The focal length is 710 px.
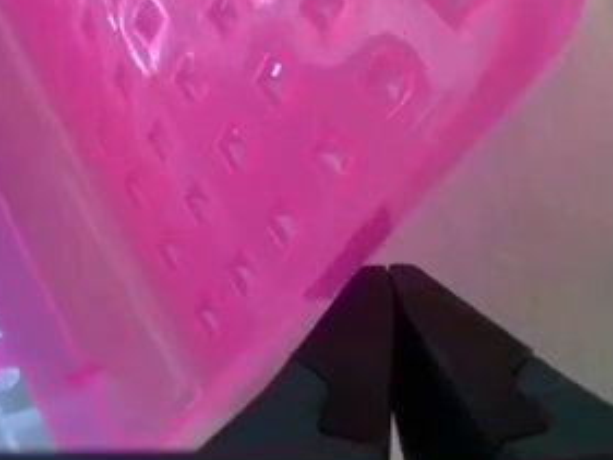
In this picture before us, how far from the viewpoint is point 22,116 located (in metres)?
0.18

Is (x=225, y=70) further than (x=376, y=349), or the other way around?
(x=225, y=70)

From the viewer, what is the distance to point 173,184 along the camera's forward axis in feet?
0.52

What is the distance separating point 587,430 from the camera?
0.06 metres

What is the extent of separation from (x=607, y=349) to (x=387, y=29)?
66mm

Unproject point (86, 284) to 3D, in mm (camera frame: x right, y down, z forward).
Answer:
(-52, 13, 170)

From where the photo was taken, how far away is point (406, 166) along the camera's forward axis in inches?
4.97

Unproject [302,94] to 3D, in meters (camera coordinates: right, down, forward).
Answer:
(-0.001, -0.026, 0.136)

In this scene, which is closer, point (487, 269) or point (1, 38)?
point (487, 269)

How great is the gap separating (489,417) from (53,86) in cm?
15.0

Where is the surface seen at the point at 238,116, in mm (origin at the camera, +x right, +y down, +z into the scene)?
(-14, -24, 145)

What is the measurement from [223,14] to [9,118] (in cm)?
7.3

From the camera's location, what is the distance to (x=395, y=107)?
126mm

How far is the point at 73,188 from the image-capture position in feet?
0.57

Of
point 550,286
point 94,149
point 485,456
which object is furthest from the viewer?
point 94,149

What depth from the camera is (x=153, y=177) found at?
0.526 ft

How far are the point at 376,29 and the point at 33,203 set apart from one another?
10.0cm

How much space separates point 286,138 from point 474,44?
41mm

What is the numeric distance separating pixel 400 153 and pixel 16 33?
0.12 meters

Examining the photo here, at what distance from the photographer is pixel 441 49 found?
120 millimetres

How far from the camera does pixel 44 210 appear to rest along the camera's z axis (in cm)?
17.7

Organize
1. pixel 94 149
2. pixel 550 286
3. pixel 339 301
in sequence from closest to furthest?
1. pixel 339 301
2. pixel 550 286
3. pixel 94 149

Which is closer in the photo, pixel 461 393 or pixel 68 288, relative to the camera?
pixel 461 393
